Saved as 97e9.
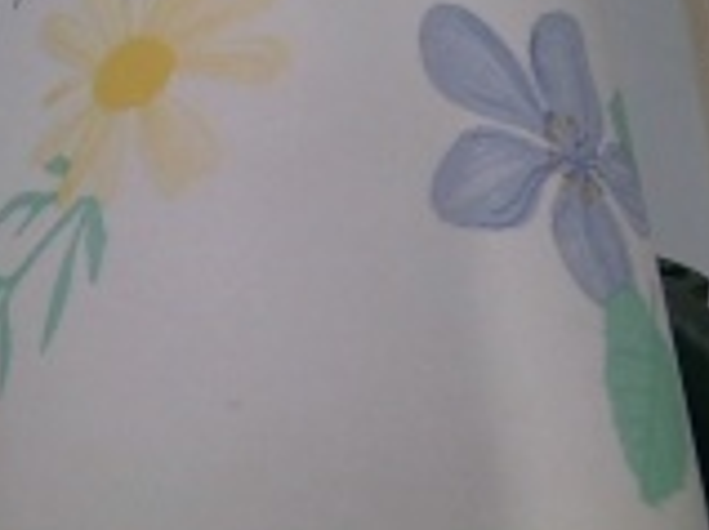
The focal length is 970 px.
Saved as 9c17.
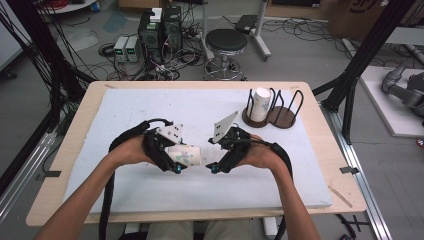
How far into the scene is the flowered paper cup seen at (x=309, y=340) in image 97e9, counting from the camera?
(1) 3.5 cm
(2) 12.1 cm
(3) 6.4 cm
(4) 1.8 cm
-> 3
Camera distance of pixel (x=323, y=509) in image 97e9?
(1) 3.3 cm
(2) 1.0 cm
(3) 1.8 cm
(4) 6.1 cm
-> 4
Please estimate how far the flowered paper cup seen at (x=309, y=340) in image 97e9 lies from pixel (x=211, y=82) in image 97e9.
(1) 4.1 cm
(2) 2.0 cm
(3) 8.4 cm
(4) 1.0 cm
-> 2
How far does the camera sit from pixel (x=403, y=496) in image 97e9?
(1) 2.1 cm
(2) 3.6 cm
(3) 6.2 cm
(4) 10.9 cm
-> 3
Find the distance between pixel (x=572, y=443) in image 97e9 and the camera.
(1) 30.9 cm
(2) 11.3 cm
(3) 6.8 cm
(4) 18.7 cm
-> 3
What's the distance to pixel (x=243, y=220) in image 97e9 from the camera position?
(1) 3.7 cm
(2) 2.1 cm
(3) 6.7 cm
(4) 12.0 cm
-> 3
